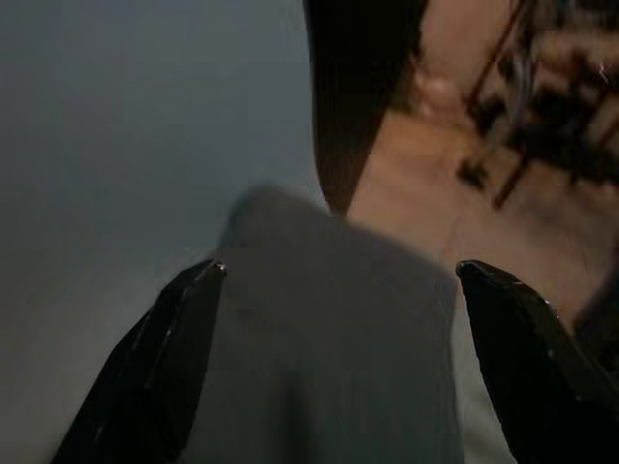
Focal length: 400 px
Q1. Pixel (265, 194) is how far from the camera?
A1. Roughly 366 mm from the viewpoint.

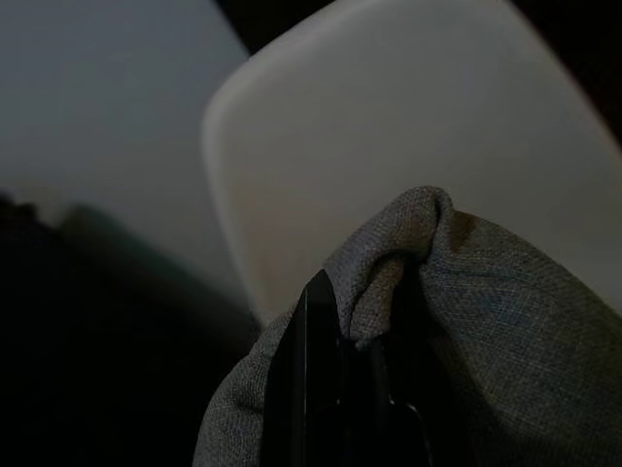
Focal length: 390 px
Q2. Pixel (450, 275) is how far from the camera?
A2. Roughly 90 mm from the viewpoint.

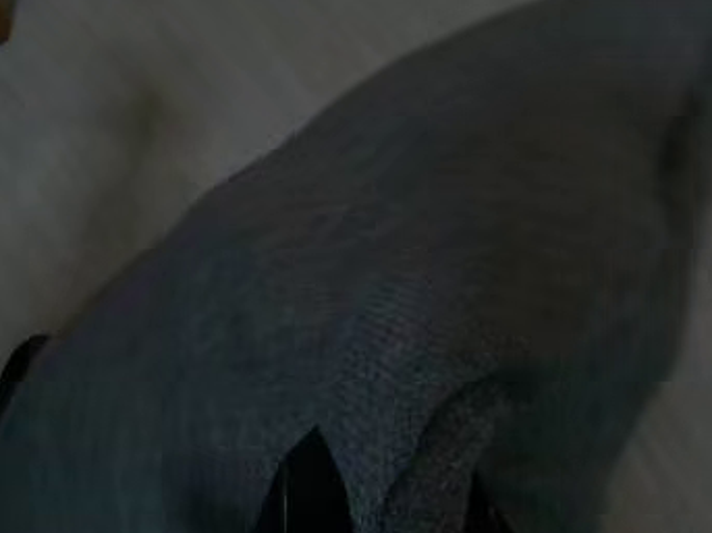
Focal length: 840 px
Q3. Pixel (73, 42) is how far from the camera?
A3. Roughly 637 mm from the viewpoint.

